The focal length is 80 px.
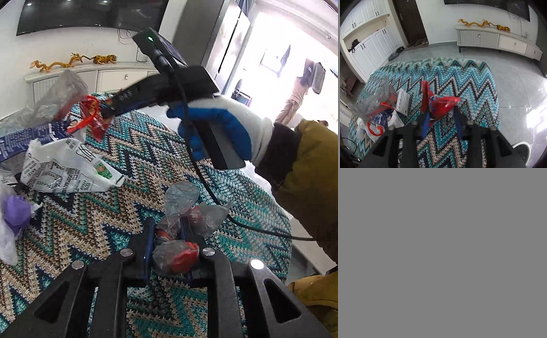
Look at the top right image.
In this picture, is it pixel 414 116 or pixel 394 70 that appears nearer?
pixel 414 116

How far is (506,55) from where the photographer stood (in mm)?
930

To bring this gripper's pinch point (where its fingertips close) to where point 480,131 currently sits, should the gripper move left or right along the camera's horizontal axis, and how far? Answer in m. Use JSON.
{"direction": "right", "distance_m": 0.035}

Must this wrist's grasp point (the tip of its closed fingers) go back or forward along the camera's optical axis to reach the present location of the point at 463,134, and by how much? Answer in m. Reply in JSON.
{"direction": "back", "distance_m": 0.064}

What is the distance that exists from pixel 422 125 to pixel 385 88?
0.120 metres

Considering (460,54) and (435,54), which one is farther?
(435,54)

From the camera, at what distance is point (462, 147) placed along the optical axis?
0.098 m

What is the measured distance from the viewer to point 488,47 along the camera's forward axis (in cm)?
93.6

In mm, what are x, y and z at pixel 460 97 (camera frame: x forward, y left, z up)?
(157, -37, -21)

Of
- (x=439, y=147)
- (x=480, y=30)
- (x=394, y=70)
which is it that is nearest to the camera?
(x=439, y=147)

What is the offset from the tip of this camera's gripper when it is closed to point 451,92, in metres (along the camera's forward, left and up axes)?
(0.041, -0.018, 0.025)

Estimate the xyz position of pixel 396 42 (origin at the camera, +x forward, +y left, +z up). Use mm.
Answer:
(1750, 1327, 1272)

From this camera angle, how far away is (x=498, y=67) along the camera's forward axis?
0.813 m

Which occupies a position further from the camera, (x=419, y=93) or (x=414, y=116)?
(x=419, y=93)

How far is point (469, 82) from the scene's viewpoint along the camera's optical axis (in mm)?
175

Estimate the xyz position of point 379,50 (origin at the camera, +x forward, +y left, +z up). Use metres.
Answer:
(1.303, 1.494, 0.871)

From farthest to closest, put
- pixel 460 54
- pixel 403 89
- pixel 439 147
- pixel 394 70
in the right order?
pixel 460 54 → pixel 394 70 → pixel 403 89 → pixel 439 147

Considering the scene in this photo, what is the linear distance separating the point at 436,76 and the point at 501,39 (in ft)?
3.988

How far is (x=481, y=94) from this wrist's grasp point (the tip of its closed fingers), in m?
0.084

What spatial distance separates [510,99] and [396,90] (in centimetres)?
85.5

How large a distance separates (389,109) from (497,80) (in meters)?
0.907

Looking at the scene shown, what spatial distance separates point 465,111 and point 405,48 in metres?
2.423

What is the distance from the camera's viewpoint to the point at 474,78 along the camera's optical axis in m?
0.178

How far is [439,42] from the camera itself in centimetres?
137.5

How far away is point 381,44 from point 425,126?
2193 millimetres

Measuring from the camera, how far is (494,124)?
10.8cm

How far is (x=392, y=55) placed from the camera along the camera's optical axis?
162.2cm
